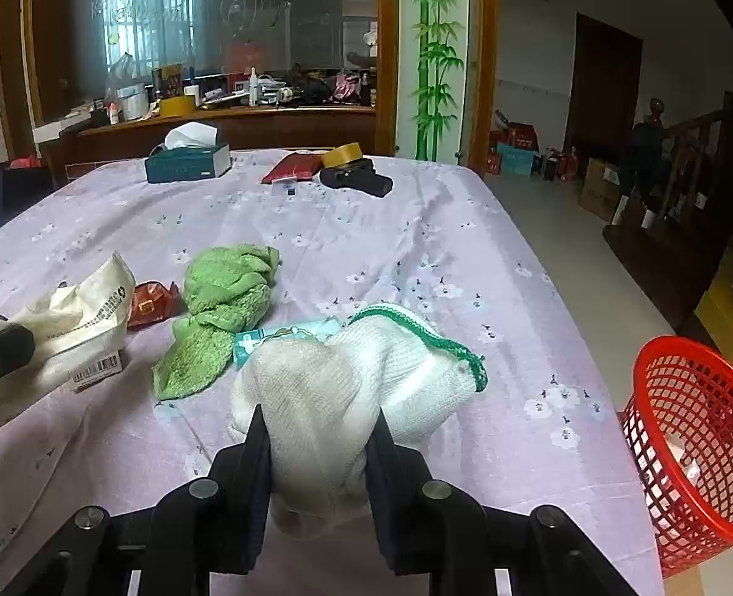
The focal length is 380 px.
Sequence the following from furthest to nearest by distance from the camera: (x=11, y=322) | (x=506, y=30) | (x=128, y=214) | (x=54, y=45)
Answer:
1. (x=506, y=30)
2. (x=54, y=45)
3. (x=128, y=214)
4. (x=11, y=322)

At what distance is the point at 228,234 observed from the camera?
1.404 feet

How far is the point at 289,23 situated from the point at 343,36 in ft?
0.52

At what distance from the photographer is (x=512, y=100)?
145.53 inches

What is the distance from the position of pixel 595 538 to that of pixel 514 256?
12.64 inches

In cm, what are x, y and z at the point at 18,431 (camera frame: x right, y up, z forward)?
(-23.8, -9.2, 17.1)

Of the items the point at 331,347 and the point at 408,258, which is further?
the point at 408,258

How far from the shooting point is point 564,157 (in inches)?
146.95

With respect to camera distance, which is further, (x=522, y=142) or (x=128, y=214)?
(x=522, y=142)

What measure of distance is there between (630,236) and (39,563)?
321.9 cm

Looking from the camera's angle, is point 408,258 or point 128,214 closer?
point 408,258

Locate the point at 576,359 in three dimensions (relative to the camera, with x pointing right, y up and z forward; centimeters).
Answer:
(17.2, -4.6, 27.4)

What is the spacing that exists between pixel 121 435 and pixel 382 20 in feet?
3.20

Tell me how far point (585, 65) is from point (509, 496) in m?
4.89

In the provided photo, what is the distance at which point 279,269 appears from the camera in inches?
14.39

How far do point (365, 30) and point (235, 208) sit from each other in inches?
29.14

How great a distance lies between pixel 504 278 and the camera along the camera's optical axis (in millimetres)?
374

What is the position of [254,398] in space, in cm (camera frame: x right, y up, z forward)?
(-3.3, -3.0, 10.7)

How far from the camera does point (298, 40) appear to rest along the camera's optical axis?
2.937ft

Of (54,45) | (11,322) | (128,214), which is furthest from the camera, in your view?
(54,45)

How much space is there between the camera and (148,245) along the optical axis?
1.306 ft

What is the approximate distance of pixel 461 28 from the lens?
0.85 meters

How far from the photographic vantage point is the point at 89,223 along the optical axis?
0.45 meters
